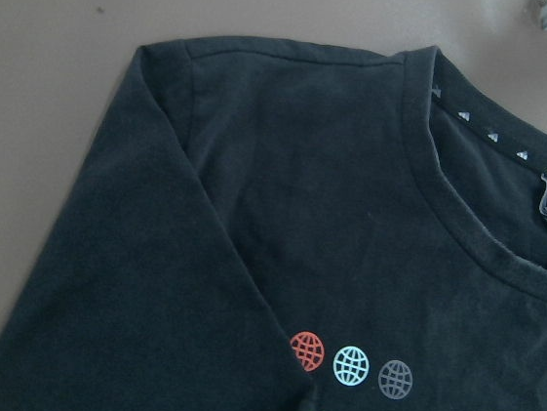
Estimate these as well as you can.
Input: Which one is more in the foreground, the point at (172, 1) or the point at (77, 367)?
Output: point at (77, 367)
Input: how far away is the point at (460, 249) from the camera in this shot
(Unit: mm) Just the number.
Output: 240
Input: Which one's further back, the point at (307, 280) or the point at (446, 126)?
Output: point at (446, 126)
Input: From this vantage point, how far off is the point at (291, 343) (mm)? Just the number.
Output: 207
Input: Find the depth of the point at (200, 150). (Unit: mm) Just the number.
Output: 224
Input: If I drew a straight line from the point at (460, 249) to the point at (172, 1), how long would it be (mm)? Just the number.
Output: 205
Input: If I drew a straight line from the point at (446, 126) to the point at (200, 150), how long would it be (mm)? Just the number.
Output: 138
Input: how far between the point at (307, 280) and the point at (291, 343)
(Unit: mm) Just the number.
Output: 31
